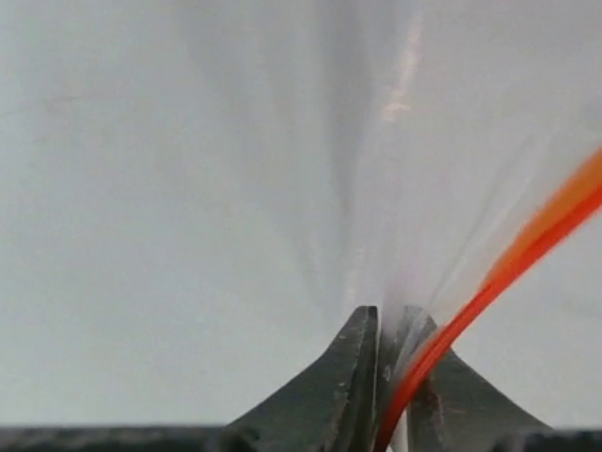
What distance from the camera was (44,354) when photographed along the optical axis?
376 millimetres

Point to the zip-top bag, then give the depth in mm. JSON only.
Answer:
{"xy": [357, 119], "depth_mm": 353}

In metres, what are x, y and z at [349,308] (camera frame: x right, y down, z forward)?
(0.029, 0.048, 0.357)

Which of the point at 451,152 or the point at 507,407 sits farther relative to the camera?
the point at 451,152

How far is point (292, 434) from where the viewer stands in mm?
76

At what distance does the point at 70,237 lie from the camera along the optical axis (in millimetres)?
372

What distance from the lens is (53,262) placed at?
37.4 cm

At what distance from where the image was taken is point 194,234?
365mm

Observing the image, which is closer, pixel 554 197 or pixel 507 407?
pixel 507 407

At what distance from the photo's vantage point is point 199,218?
36.4 centimetres

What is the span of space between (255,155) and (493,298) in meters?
0.162

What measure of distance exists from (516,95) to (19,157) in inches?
11.30

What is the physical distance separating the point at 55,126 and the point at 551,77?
286mm

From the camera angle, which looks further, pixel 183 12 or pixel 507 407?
pixel 183 12

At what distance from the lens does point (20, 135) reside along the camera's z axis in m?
0.374

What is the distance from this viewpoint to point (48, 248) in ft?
1.227

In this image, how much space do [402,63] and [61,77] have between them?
0.636 ft

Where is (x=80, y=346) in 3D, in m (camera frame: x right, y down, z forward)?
(-0.126, 0.070, 0.373)
